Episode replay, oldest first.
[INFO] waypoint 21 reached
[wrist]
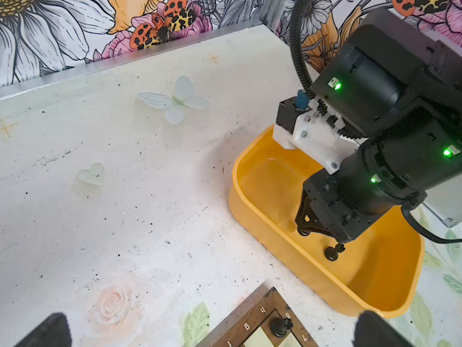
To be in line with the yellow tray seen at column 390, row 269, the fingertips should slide 23 centimetres right.
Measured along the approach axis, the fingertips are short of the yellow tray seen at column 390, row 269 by 22 centimetres.
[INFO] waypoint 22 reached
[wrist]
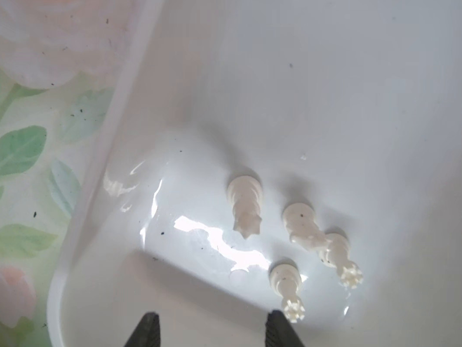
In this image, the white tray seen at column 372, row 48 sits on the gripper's right.
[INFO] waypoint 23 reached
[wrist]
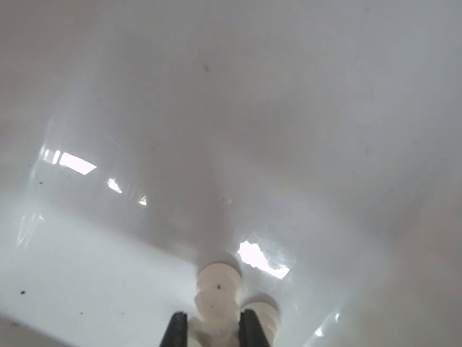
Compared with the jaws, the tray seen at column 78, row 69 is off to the left.
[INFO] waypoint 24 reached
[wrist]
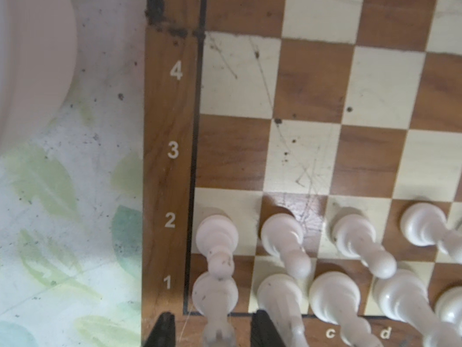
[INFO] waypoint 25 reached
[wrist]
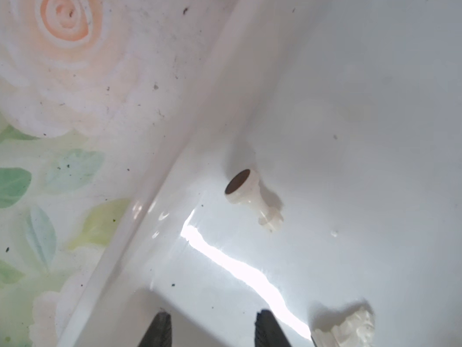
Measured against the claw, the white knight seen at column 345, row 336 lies right.
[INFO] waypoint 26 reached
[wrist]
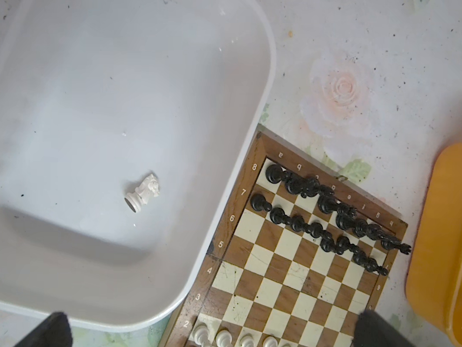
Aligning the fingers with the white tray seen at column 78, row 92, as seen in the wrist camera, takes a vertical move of 3 centimetres up.
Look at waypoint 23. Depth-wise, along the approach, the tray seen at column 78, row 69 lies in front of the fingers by 4 centimetres.
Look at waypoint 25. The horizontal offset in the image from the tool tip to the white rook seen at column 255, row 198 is 2 centimetres right.
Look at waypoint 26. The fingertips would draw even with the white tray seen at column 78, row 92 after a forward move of 18 centimetres.
